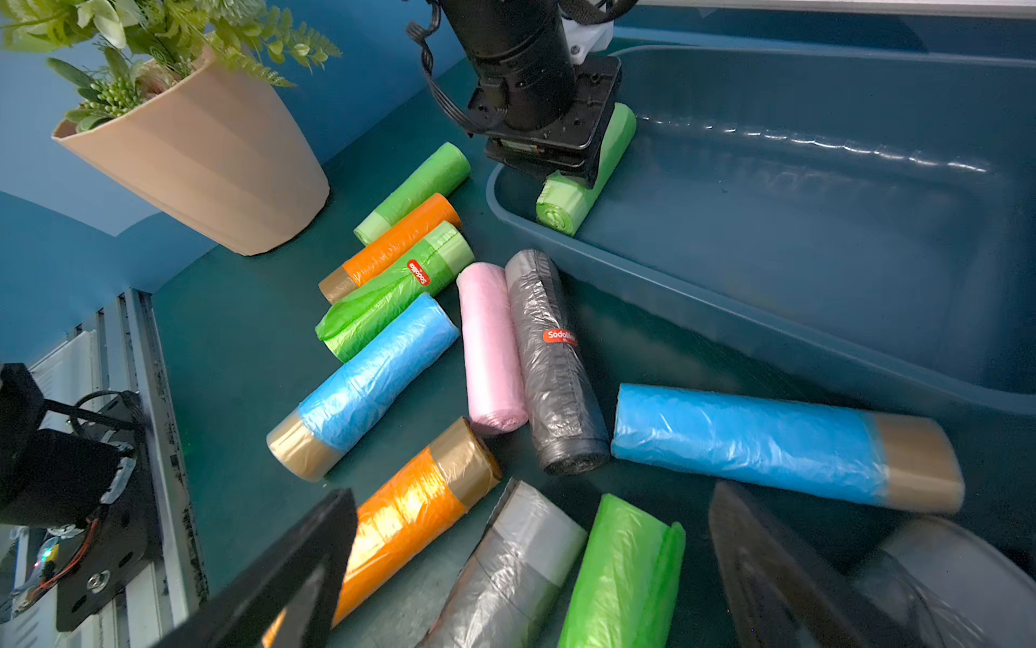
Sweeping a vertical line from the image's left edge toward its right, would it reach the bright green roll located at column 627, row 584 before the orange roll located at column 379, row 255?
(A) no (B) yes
(A)
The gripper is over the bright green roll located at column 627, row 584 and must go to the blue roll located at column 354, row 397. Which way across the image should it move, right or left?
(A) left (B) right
(A)
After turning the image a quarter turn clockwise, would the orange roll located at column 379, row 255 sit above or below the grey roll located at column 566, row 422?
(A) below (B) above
(B)
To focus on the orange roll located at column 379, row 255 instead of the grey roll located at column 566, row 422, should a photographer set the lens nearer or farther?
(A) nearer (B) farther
(B)
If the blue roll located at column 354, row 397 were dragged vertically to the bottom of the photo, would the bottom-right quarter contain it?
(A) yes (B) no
(B)
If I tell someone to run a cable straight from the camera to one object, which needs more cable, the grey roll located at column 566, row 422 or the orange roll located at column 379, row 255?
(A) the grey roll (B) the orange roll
(B)
